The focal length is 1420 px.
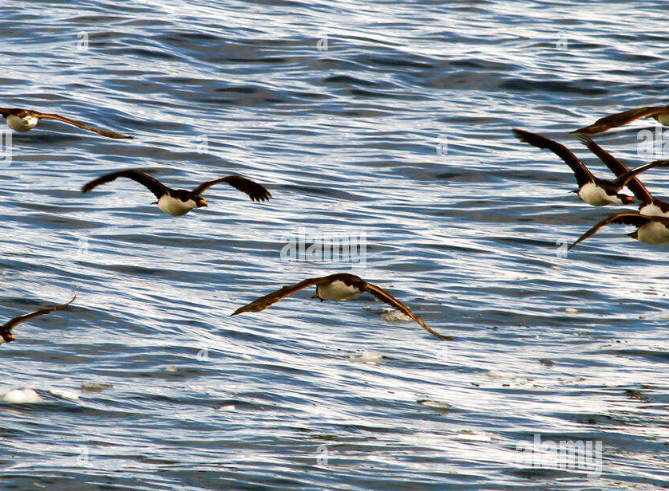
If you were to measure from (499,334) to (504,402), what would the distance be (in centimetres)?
181

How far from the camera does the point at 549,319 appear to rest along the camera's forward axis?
51.9 feet

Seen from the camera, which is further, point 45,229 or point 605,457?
point 45,229

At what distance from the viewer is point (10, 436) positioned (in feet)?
39.2

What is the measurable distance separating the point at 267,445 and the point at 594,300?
18.4ft

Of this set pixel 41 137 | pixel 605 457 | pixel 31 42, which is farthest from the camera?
pixel 31 42

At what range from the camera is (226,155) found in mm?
20080

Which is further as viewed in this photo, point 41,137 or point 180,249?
point 41,137

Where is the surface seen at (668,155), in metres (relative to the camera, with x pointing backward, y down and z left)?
(-21.68, -1.36, -5.07)

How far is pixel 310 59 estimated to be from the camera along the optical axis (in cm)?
2479

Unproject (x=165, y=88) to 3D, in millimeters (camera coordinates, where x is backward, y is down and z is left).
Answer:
(-23249, -2553, 2750)

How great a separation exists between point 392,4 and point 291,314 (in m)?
13.8

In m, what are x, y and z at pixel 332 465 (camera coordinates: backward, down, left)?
(-11.98, 1.86, 0.02)

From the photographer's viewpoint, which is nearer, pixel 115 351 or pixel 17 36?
pixel 115 351

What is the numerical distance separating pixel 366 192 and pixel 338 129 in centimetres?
278

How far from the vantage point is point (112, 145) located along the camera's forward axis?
2051 centimetres

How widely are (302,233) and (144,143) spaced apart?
12.6 feet

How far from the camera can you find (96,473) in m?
11.4

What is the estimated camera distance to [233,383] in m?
13.7

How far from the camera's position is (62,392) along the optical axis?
1313 centimetres

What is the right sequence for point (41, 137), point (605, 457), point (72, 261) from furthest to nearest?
point (41, 137) > point (72, 261) > point (605, 457)

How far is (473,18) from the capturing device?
27.8 metres

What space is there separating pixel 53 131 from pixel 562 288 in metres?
8.52
